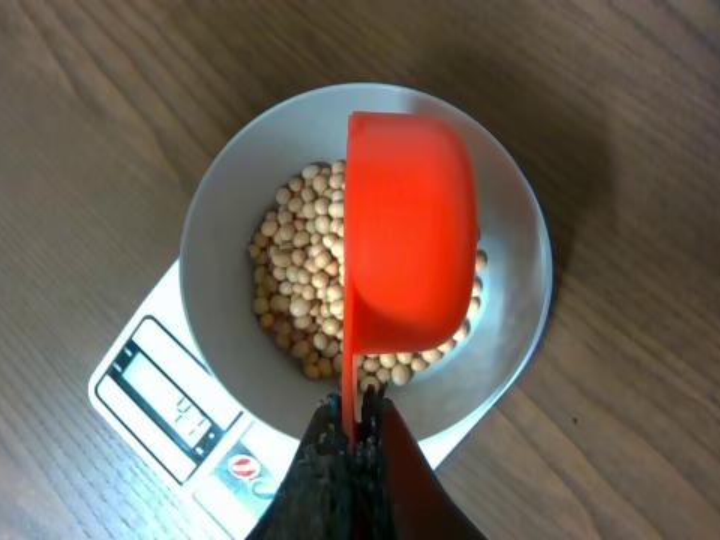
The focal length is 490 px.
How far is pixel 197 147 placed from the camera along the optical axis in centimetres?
25.8

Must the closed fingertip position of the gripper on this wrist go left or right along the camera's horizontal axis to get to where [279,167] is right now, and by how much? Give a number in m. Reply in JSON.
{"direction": "left", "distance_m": 0.027}

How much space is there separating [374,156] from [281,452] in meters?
0.165

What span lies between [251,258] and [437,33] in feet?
0.483

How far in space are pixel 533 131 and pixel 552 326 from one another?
9.2 centimetres

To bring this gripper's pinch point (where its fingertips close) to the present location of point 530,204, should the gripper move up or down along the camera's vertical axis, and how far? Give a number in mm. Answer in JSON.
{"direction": "up", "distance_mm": 54}

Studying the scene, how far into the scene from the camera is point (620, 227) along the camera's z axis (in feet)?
0.741

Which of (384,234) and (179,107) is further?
(179,107)

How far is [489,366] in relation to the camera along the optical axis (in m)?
0.164

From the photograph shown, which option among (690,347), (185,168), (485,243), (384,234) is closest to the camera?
(384,234)

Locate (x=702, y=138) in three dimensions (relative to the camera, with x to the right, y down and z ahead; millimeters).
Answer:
(154, -59, 223)

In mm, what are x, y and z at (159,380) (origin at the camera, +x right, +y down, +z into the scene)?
(-98, 54, 234)

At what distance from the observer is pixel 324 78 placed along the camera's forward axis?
0.250 meters

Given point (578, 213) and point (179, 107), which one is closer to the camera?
point (578, 213)

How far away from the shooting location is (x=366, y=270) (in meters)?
0.096

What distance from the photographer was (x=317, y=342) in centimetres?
19.2

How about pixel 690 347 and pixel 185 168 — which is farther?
pixel 185 168

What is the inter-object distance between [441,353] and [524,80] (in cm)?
13.9

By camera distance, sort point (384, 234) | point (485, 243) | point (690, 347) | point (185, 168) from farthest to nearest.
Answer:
point (185, 168) > point (690, 347) > point (485, 243) > point (384, 234)

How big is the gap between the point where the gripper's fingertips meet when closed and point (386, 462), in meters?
0.029

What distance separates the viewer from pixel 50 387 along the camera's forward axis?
0.865 feet

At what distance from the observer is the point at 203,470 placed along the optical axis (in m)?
0.231

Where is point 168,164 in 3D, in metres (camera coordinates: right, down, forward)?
(-0.104, -0.058, 0.260)

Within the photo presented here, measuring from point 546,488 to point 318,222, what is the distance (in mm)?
159

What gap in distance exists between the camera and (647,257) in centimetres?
22.4

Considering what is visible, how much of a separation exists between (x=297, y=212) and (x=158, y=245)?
10.4cm

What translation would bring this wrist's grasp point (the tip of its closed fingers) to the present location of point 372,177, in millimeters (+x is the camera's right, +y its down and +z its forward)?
(6, -53, 4)
